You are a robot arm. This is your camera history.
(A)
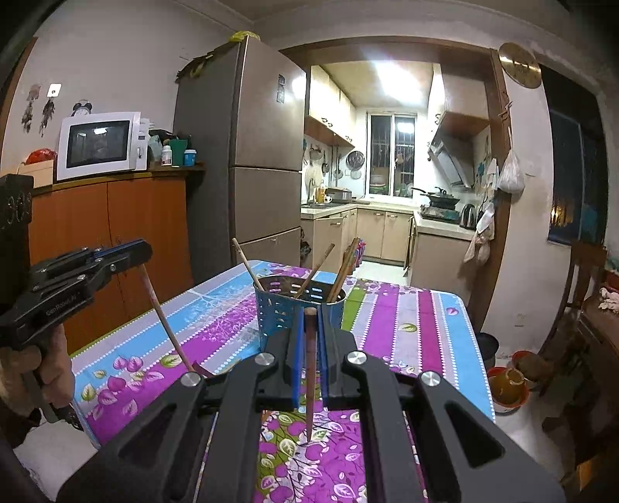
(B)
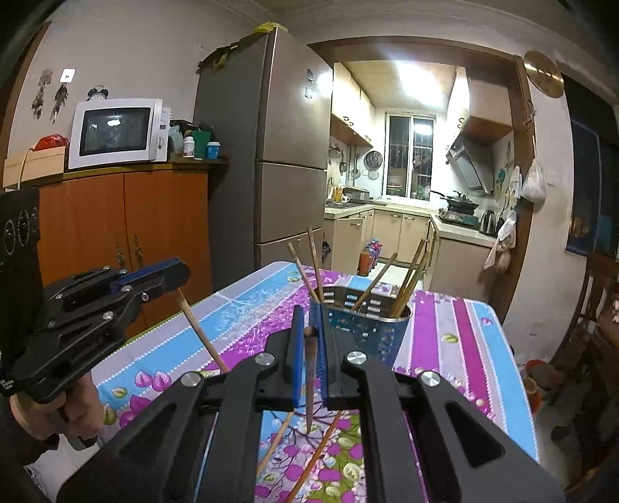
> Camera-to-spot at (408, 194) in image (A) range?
335.5 cm
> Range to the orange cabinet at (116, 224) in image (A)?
69.4 cm
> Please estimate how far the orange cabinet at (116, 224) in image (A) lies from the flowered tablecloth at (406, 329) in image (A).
103.9 cm
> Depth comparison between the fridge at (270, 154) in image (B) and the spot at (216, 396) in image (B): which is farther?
The fridge at (270, 154) in image (B)
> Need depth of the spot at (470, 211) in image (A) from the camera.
162.0 cm
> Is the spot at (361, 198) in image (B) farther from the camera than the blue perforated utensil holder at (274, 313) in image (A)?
Yes
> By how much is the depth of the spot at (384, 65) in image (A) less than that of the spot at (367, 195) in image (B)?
134.8 cm
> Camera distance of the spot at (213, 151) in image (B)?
90.5 cm
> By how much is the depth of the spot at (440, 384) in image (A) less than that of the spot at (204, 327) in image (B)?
40.3 cm
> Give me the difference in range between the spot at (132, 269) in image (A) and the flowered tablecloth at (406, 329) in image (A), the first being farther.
29.3 cm
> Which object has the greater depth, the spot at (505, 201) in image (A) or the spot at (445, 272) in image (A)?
The spot at (445, 272) in image (A)
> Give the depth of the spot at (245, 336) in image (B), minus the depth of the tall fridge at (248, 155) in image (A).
-52.5 cm
